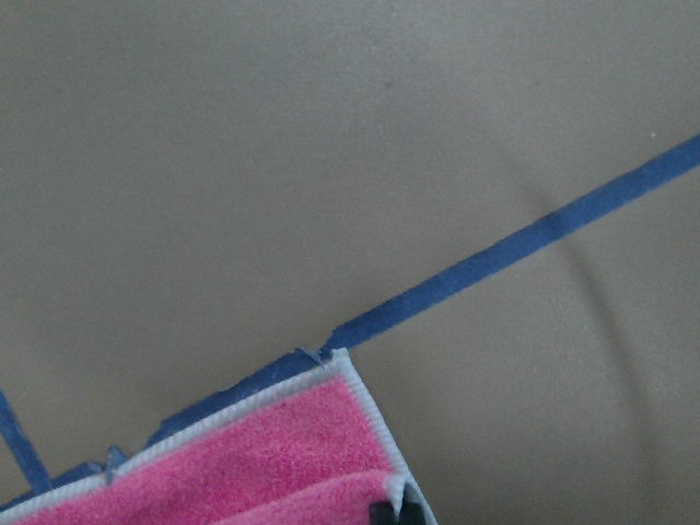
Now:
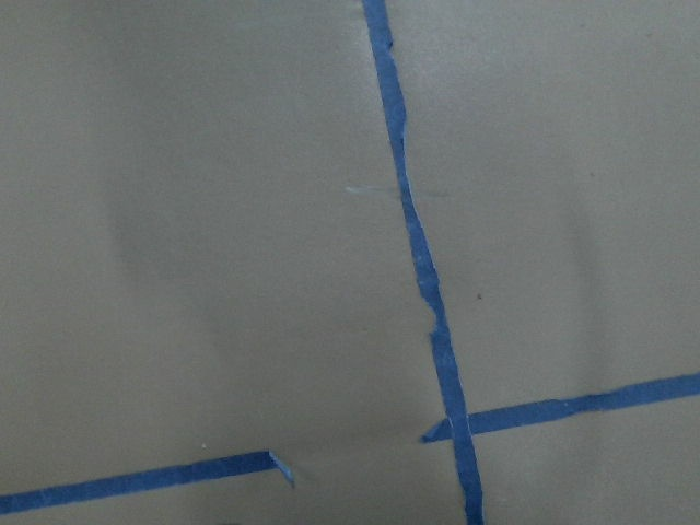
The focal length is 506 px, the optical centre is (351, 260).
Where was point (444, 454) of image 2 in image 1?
out of view
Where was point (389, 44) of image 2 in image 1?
out of view
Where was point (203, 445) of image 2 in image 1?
[641, 143]
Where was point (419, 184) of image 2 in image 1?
out of view
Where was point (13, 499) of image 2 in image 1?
[399, 303]
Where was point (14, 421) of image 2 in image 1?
[372, 202]
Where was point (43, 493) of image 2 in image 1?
[438, 282]
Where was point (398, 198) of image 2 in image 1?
out of view
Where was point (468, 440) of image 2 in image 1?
out of view
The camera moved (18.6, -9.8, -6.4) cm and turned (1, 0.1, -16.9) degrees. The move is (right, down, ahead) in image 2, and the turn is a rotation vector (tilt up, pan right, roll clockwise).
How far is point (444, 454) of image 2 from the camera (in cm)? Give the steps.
In image 1: out of view, so can't triangulate
Depth by eye ≈ 23.9 cm
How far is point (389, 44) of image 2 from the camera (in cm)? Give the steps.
In image 1: out of view, so can't triangulate
Depth by eye ≈ 23.9 cm
